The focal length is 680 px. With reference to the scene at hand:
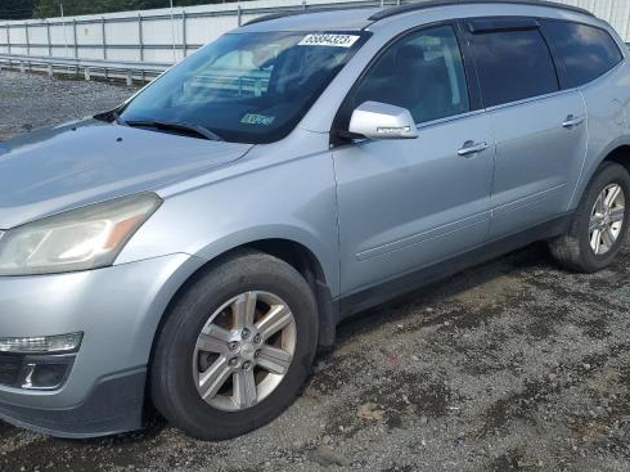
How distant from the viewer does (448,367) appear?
374 cm

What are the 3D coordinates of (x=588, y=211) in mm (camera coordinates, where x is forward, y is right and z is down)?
(4924, 1930, -172)

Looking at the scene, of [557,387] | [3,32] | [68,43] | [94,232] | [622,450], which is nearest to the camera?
[94,232]

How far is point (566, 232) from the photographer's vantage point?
491cm

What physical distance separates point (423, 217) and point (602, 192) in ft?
6.64

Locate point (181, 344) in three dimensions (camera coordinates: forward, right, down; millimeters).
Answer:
(2712, -537, 435)

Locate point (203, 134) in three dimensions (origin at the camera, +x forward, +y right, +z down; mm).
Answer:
(3302, -544, -496)

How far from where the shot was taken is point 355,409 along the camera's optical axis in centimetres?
331

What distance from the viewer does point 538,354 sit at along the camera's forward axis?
3923mm

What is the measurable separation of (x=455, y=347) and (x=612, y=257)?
2.08 meters

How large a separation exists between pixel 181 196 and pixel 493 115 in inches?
83.1

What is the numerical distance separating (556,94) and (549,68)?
183 millimetres

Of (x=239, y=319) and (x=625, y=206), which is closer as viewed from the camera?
(x=239, y=319)

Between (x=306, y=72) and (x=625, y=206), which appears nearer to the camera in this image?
(x=306, y=72)

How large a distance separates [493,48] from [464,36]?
28cm

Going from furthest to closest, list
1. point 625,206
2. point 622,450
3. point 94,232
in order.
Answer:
point 625,206 > point 622,450 > point 94,232

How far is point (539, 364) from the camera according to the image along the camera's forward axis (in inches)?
150

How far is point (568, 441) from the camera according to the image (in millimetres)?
3084

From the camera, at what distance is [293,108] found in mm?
3323

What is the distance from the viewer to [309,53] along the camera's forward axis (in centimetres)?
365

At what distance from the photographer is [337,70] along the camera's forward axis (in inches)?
135

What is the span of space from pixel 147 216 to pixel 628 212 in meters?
4.12

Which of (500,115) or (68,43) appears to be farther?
(68,43)
